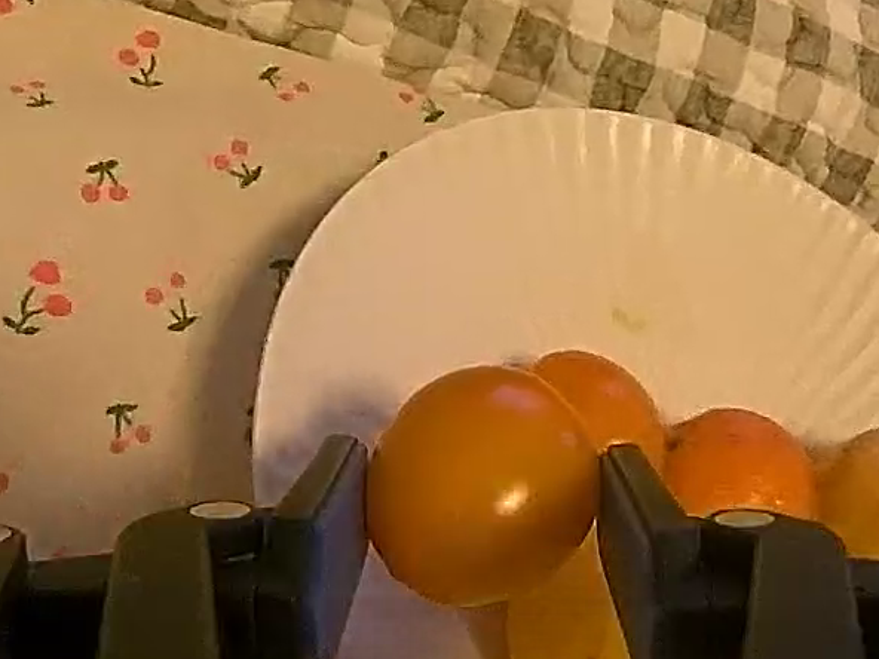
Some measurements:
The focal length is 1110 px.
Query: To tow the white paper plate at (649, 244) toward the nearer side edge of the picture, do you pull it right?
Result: yes
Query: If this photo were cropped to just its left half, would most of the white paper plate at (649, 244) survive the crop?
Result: no
